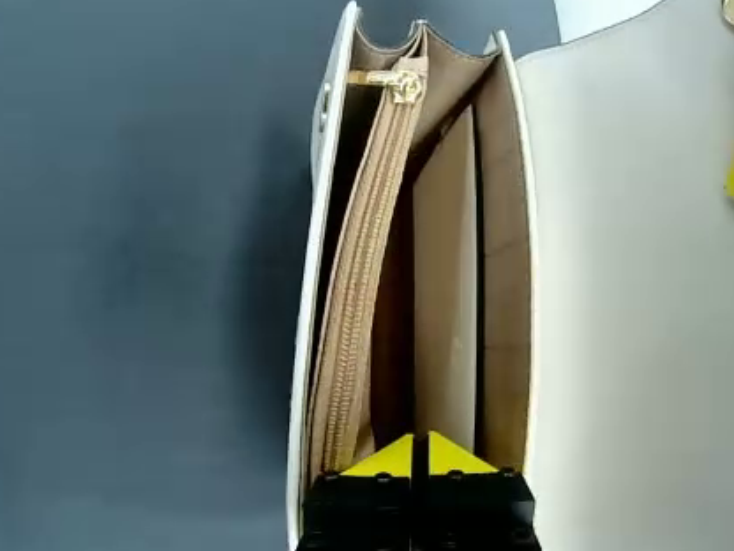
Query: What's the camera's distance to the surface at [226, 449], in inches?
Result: 6.9 inches, roughly.
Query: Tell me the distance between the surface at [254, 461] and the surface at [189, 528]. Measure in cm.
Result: Estimated: 6.1 centimetres.
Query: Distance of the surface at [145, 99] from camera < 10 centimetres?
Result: No
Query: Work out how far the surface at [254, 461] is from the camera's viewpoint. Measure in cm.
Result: Depth: 18.3 centimetres.
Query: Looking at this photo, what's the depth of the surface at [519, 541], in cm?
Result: It's 5.6 centimetres away.
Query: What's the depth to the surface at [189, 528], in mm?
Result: It's 159 millimetres away.
